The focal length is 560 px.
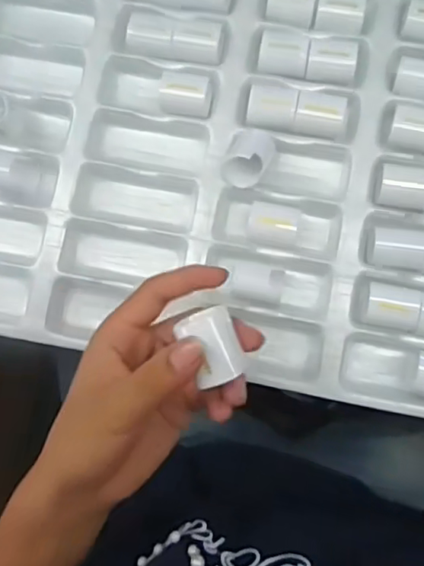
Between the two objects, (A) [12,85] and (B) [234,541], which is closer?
(B) [234,541]

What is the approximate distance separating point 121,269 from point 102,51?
171 millimetres

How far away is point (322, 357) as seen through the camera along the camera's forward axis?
1.322 feet

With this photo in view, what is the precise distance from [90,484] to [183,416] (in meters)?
0.06

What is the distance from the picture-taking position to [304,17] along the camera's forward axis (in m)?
0.41

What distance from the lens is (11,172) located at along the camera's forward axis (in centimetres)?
42.1

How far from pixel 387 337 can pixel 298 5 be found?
0.846 feet

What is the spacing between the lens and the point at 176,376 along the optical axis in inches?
11.62

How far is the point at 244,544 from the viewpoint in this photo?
385 millimetres

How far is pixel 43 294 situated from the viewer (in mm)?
422

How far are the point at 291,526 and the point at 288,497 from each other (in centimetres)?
4.3

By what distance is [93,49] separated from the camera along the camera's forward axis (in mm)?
427

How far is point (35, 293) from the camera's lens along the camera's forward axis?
42.2 cm

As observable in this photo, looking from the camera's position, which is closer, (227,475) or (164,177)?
(164,177)

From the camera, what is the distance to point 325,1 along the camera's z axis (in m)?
0.40

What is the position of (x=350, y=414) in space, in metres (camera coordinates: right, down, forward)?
(0.139, 0.128, 0.570)

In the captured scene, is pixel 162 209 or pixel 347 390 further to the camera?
pixel 162 209

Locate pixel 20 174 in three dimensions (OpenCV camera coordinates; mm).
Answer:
(-144, -84, 426)

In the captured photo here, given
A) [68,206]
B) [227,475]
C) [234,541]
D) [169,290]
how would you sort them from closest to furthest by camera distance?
1. [169,290]
2. [234,541]
3. [68,206]
4. [227,475]

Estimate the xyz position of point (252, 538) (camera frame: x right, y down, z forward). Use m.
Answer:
(0.028, 0.168, 0.393)

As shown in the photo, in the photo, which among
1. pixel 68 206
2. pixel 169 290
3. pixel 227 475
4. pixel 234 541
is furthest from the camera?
pixel 227 475

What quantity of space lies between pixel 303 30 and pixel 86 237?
23.3 cm

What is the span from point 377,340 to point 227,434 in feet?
0.90
